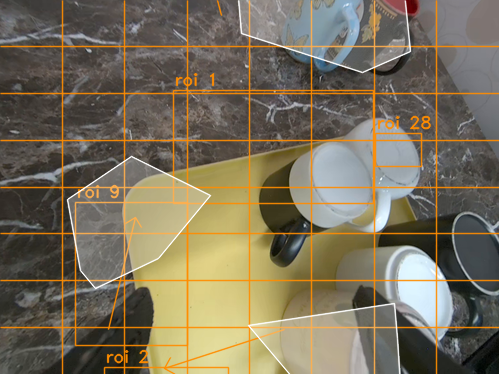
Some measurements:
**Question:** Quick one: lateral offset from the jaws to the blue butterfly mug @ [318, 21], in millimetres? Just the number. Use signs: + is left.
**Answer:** -96

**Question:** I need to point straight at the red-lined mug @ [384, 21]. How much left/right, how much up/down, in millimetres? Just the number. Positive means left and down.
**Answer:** -204, -132

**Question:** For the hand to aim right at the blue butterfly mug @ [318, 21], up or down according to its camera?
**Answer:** up

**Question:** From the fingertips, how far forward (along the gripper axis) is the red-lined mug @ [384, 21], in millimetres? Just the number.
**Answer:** 341

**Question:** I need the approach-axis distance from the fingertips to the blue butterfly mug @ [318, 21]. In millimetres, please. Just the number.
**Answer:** 320

